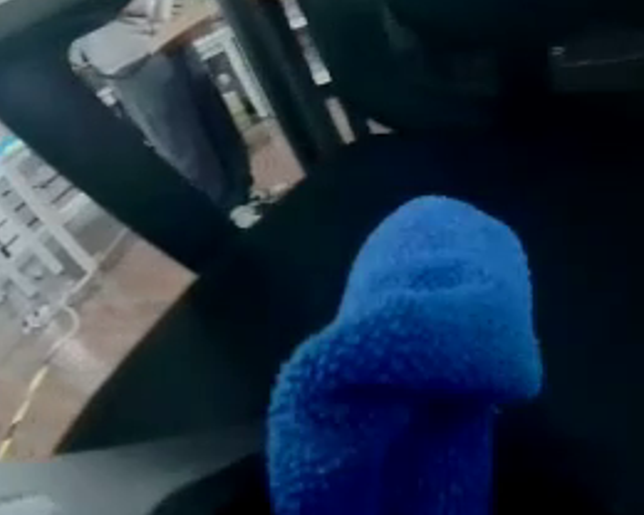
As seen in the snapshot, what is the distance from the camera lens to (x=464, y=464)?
0.063 m

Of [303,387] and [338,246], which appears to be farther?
[338,246]

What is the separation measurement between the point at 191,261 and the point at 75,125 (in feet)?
0.416

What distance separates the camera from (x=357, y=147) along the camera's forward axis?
339 mm

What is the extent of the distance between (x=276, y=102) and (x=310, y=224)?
0.297m

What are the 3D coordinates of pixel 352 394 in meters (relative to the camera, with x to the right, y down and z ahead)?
(0.005, 0.023, 0.062)

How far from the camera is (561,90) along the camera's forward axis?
0.756 feet

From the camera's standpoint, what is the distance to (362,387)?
6.1 cm

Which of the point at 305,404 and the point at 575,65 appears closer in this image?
the point at 305,404

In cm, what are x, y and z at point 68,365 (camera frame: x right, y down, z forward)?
(-96.6, 41.2, 131.7)

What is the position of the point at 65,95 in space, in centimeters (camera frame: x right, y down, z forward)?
(-16.6, -9.8, 20.9)

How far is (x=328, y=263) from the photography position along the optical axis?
0.236m

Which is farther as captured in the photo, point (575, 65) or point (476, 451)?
point (575, 65)

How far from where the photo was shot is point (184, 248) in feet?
0.932

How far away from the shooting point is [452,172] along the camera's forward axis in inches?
10.24

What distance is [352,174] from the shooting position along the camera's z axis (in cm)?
30.6

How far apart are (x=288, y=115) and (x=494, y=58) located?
0.327 m

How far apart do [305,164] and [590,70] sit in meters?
0.414

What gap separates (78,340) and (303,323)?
158.3 cm

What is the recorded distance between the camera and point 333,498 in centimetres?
6.3

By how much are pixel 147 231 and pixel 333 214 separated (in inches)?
5.32
